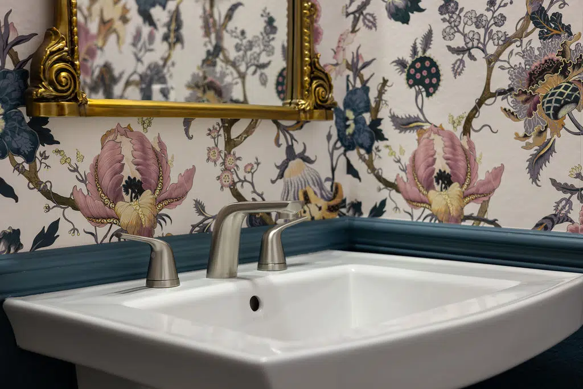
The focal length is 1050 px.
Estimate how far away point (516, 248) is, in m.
1.565
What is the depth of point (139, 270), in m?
1.457
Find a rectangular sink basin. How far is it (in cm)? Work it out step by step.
Location: (323, 302)
Opposite edges: (127, 305), (515, 285)
Size in pixels = √((515 − 127)² + (305 − 285)²) = 389 px
Actual size ≈ 55.1 cm
Depth = focal length × actual size / size in pixels = 1050 × 55.1 / 389 = 148.7 cm
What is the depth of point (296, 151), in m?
1.709
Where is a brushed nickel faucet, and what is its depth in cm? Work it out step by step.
Location: (233, 233)
Opposite edges: (206, 269), (302, 201)
Size in pixels = √((302 − 206)² + (269 − 201)²) = 118 px
Actual size ≈ 16.3 cm
Depth = focal length × actual size / size in pixels = 1050 × 16.3 / 118 = 145.0 cm
